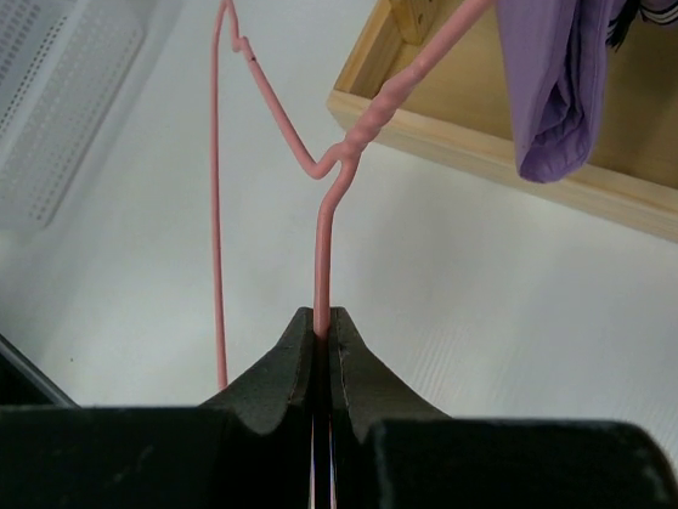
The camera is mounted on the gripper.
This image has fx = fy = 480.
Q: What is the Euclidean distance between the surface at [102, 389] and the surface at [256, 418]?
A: 475 millimeters.
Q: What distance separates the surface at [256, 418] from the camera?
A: 68 millimeters.
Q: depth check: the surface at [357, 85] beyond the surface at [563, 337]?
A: Yep.
